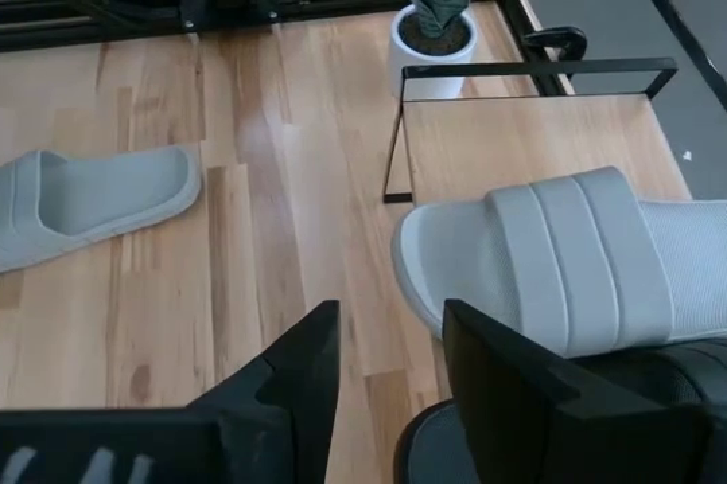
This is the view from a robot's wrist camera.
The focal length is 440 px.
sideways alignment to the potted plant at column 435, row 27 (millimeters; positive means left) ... -74
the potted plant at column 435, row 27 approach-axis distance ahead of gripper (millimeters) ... 421
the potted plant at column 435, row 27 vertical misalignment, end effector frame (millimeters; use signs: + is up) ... +109
